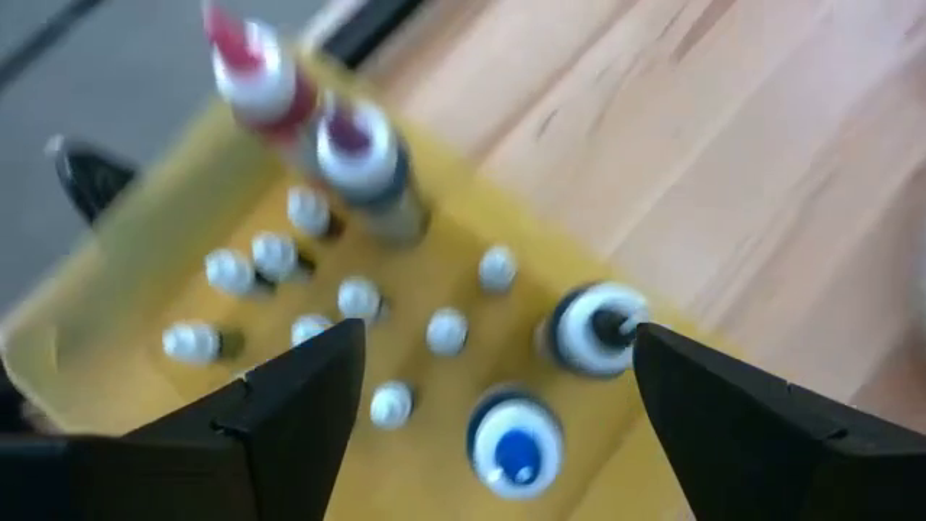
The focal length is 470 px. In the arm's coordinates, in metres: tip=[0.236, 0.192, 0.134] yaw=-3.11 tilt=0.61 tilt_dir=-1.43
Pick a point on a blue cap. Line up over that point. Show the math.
Blue cap: at (515, 443)
Spot straight below the gripper: (507, 370)
Offset right in the image ≈ 0.001 m
Offset up in the image ≈ -0.025 m
Image right, in the arm's axes = (cos(yaw), sin(yaw)) = (cos(-3.11), sin(-3.11)) = (-1.000, -0.032)
Image up, in the arm's axes = (-sin(yaw), cos(yaw)) = (0.032, -1.000)
Move = offset right × image right + offset up × image up = 0.001 × (-1.000, -0.032) + (-0.025) × (0.032, -1.000) = (-0.002, 0.025) m
Target = tip + move = (0.236, 0.192) + (-0.002, 0.025) = (0.234, 0.217) m
Length of the move = √((-0.002)² + 0.025²) = 0.025 m
Lined up before moving (within 0.02 m)? 0.025 ≥ 0.02, so no
